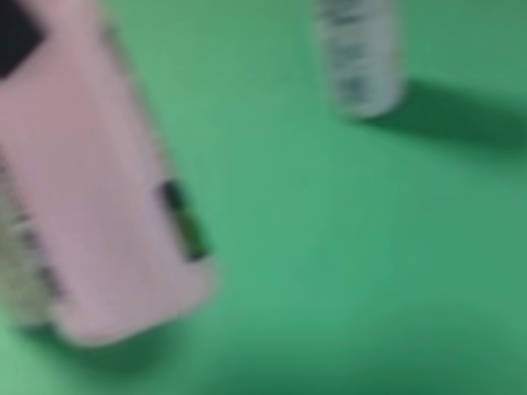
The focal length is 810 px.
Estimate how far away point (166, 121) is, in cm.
54.6
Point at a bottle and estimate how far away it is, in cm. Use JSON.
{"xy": [82, 183], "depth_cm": 24.2}
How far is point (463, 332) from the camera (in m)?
0.424
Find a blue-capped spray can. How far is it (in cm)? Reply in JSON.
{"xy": [356, 28], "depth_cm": 45.4}
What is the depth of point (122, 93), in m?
0.236
